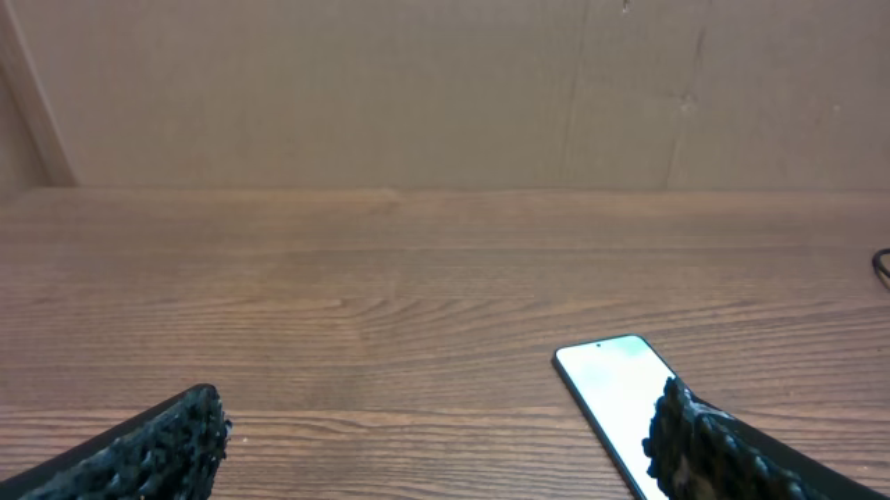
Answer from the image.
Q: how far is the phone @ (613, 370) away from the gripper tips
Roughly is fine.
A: 10 inches
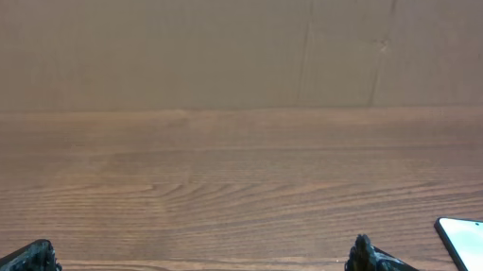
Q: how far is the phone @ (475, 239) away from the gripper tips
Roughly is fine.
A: 13 inches
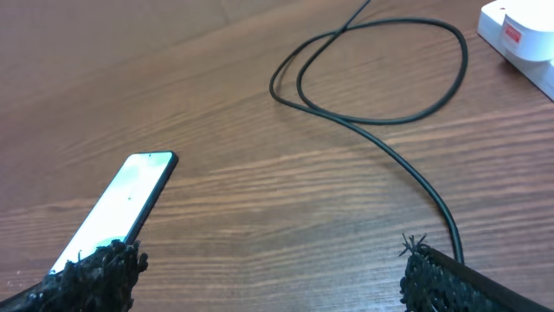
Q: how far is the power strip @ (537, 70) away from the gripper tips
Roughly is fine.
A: 10 inches
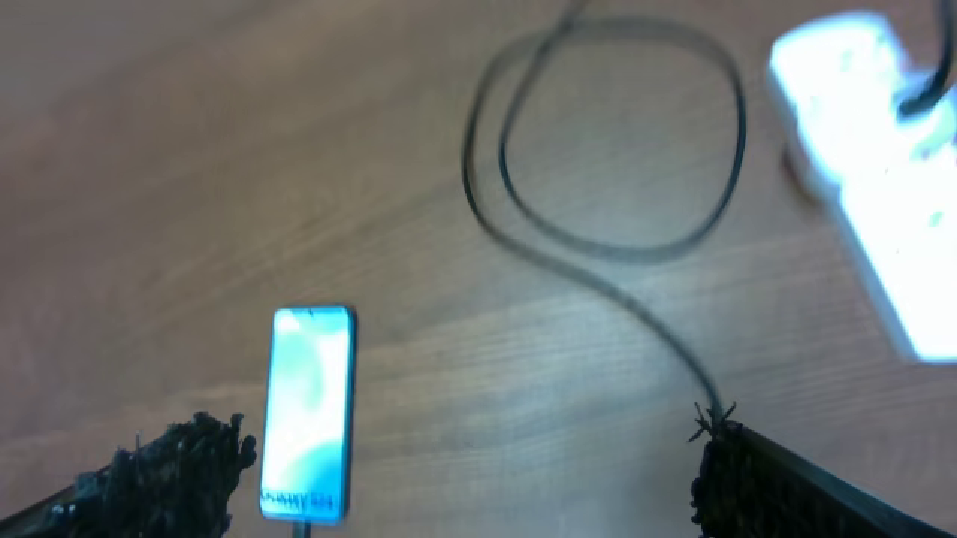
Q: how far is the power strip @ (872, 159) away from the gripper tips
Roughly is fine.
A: 11 inches
